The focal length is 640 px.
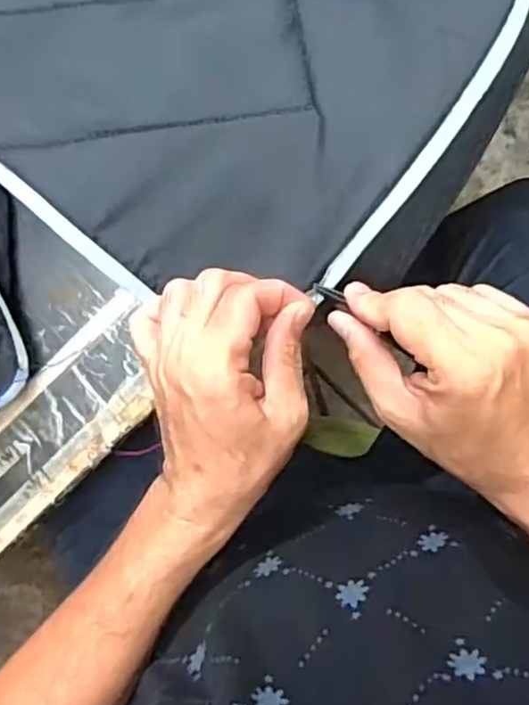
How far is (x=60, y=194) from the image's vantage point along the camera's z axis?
0.394 metres

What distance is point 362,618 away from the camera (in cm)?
32.0

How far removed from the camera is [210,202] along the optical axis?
399 mm

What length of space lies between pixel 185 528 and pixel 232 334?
110 mm

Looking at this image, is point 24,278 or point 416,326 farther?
point 24,278

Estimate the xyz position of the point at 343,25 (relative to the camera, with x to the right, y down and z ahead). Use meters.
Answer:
(0.048, -0.204, 0.387)

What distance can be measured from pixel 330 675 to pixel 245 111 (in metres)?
0.315

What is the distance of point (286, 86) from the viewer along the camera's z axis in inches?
15.53

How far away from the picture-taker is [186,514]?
359 mm

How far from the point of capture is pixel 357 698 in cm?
28.8

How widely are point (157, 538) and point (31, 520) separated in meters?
0.159

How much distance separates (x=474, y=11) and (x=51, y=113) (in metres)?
0.262

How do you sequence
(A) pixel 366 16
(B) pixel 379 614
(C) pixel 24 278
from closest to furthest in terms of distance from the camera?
(B) pixel 379 614
(A) pixel 366 16
(C) pixel 24 278

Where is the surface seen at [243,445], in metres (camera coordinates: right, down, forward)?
(-0.012, 0.047, 0.345)

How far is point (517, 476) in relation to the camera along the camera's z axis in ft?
1.131

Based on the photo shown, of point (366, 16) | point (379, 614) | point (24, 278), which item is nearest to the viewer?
point (379, 614)

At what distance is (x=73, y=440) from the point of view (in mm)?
474

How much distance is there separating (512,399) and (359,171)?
15.5cm

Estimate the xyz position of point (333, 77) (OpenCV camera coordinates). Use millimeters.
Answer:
(41, -171, 386)

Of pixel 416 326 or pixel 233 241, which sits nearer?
pixel 416 326

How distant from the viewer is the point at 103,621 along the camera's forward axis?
1.180ft

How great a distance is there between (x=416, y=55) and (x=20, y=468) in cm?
38.9
